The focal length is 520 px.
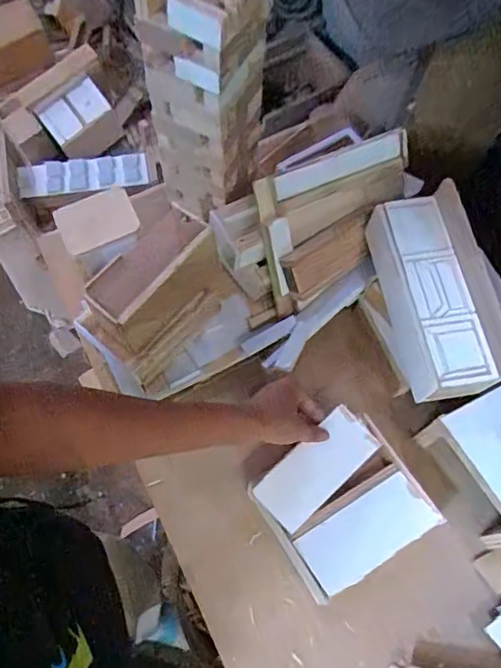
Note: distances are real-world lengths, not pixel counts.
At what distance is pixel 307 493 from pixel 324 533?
0.163ft

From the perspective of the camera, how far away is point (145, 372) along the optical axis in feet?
2.145

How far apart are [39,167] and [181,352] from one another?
693 mm

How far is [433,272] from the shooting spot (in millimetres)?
600

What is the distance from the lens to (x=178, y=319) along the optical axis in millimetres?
681

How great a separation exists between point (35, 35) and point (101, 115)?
16.01 inches

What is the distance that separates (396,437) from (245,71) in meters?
0.464

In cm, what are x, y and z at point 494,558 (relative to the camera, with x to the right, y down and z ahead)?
(28.8, 26.8, 62.1)

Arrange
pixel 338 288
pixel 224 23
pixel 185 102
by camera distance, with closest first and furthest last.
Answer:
1. pixel 224 23
2. pixel 185 102
3. pixel 338 288

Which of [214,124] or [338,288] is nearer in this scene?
[214,124]

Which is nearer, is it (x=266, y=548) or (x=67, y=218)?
(x=266, y=548)

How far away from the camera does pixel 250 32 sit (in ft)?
1.785

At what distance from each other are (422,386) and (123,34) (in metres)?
1.367

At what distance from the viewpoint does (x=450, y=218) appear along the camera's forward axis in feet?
2.042

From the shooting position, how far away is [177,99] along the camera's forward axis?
23.55 inches

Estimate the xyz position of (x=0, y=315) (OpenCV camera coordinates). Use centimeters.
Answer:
(-85.5, -6.1, 172.3)

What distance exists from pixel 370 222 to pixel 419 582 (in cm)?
43.3

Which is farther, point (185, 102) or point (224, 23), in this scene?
point (185, 102)

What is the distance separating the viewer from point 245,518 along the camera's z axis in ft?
2.093

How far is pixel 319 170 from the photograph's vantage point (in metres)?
0.655

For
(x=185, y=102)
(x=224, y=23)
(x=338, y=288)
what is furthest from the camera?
(x=338, y=288)

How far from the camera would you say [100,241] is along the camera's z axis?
2.260 ft

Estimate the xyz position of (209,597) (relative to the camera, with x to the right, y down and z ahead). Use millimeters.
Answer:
(-50, 328, 607)
